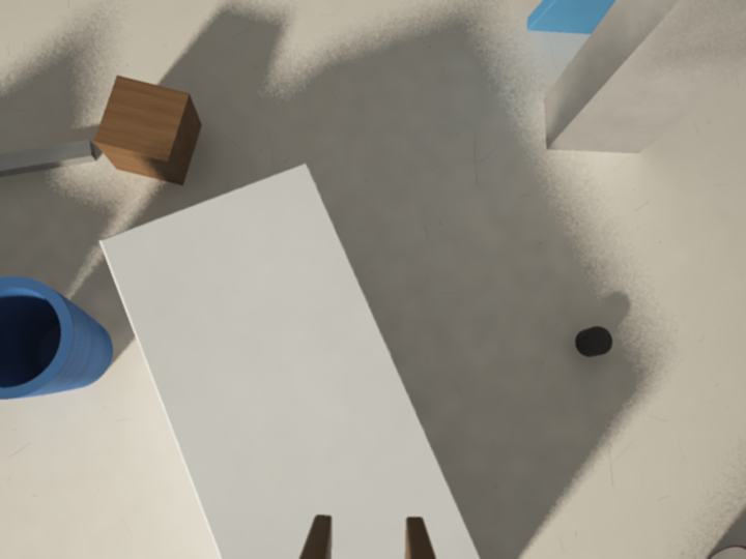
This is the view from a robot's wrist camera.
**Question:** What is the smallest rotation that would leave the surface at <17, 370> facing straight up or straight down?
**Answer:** Roughly 85 deg

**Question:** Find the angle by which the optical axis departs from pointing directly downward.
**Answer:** Roughly 13 deg

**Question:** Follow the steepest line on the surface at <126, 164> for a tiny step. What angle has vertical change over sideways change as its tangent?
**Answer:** Roughly 90 deg

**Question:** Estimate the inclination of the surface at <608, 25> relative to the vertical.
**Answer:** Roughly 0 deg

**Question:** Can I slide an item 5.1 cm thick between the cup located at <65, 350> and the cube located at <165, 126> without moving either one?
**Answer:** Yes

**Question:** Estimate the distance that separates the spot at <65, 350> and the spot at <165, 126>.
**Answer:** Roughly 12.4 cm

